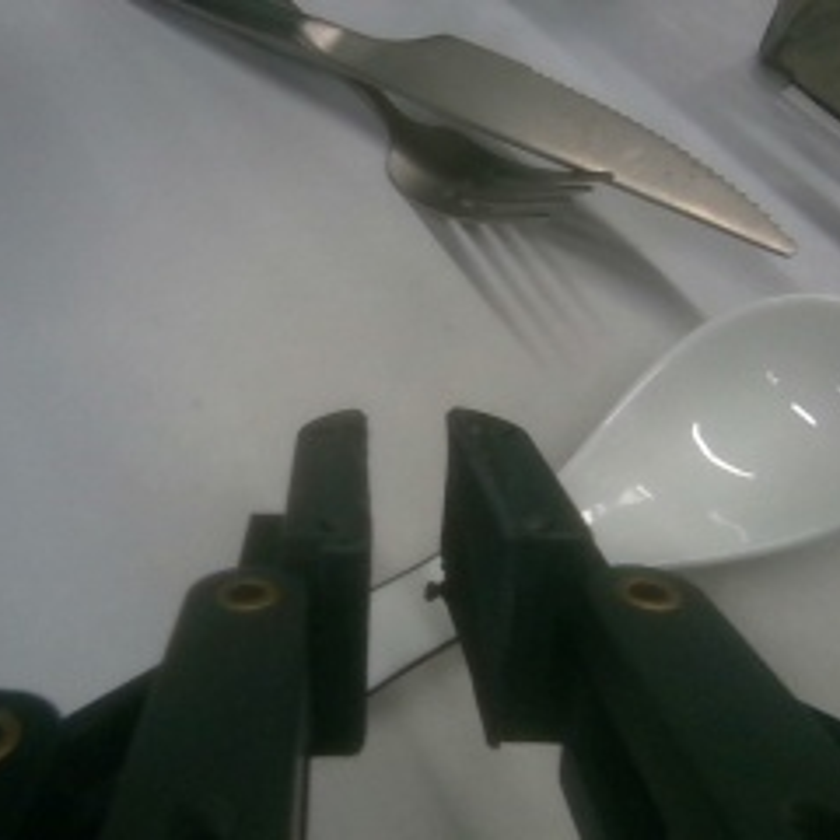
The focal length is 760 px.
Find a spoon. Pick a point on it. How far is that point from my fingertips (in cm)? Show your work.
Where the fingertips would meet: at (398, 465), depth: about 11.2 cm
Spoon: at (761, 428), depth: about 13.4 cm
Ahead = object depth - fingertip depth = 13.4 - 11.2 = 2.2 cm
Right of the fingertips: about 6.6 cm
Down from the fingertips: about -0.5 cm
Straight-line distance = sqrt(ahead^2 + right^2 + down^2) = sqrt(2.2^2 + 6.6^2 + (-0.5)^2) = 7.0 cm
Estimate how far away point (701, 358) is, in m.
0.14
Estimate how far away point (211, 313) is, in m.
0.17
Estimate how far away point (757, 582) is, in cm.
13.5
